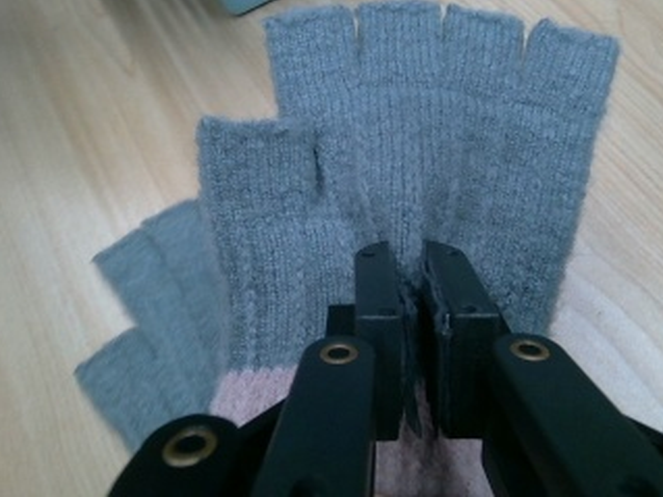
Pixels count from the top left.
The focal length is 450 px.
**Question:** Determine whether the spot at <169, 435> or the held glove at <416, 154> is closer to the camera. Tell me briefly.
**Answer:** Looks like the spot at <169, 435>.

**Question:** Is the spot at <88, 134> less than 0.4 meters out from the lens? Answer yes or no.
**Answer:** Yes

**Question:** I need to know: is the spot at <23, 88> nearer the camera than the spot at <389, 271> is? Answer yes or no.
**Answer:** No

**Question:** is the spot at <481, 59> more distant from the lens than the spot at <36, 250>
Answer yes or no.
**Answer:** No

